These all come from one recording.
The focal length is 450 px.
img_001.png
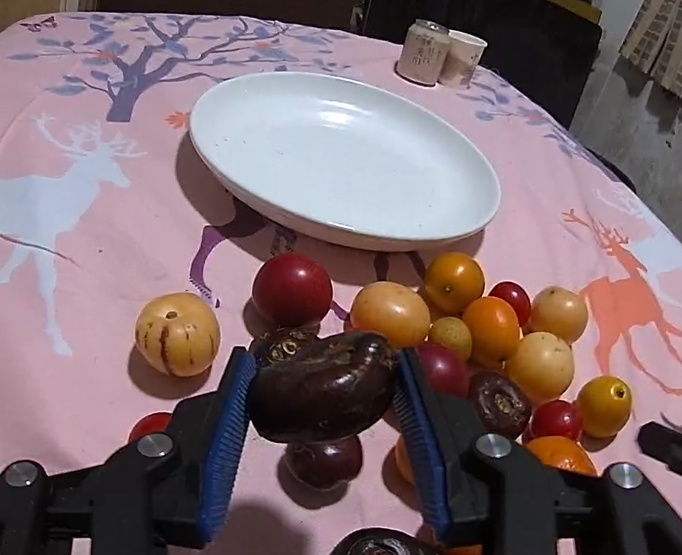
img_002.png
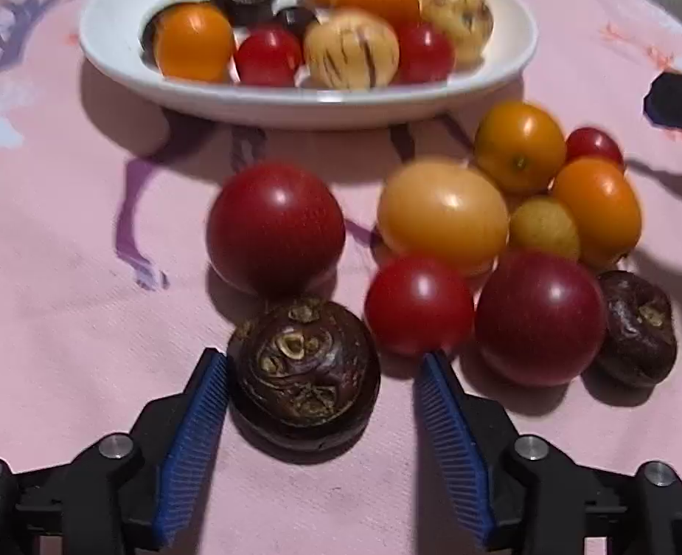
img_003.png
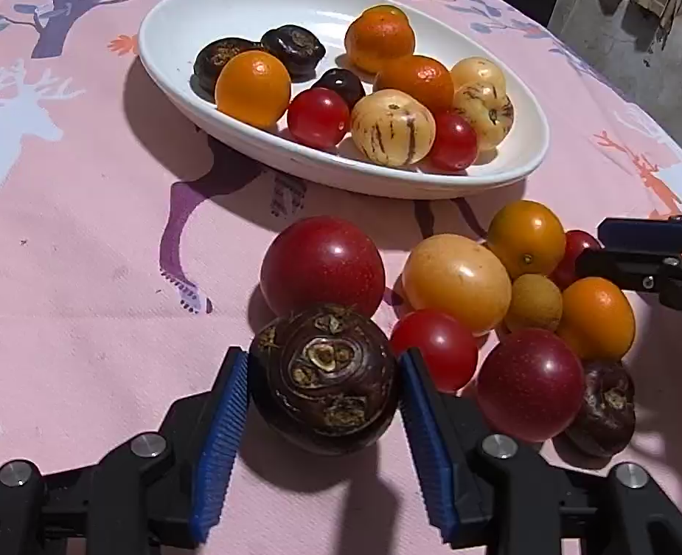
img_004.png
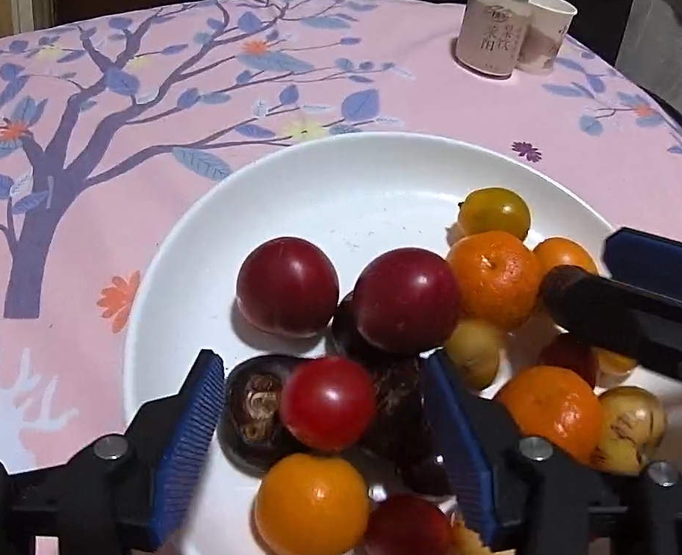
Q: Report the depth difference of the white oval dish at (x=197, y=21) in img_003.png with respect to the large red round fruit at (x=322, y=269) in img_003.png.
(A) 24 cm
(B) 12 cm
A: B
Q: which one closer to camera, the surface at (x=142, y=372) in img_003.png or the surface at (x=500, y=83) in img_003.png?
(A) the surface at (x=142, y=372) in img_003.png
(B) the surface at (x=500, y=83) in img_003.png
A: A
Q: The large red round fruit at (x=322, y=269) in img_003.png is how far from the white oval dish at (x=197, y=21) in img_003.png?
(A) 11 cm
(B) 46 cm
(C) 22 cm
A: C
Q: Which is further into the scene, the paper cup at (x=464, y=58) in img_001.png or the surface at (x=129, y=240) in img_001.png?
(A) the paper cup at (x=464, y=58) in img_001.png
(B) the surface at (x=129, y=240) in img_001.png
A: A
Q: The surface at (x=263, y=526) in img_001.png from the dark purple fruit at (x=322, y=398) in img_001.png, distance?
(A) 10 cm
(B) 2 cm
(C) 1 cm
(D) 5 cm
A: A
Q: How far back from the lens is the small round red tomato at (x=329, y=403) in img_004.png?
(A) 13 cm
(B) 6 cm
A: A
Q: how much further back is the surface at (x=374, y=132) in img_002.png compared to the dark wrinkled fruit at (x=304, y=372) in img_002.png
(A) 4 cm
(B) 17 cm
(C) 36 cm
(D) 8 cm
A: D
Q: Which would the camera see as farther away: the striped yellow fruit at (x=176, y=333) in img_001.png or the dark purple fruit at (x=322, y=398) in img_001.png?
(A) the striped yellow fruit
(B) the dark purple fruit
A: A
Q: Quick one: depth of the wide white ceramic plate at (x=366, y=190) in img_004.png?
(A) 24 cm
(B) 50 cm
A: A
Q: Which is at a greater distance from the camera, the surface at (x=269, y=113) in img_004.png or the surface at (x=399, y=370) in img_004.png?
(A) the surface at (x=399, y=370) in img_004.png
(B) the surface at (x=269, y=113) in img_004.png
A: B
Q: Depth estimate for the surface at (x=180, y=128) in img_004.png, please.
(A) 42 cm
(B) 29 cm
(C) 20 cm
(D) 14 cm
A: B
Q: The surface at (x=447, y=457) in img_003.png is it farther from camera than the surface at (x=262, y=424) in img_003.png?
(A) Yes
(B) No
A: B
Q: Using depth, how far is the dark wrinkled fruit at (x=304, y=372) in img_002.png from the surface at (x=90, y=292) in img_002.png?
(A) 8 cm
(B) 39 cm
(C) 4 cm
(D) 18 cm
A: A
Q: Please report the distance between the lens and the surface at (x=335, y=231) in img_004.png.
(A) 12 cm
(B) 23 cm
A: B
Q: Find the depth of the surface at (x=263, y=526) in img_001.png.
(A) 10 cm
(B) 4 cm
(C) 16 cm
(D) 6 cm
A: C
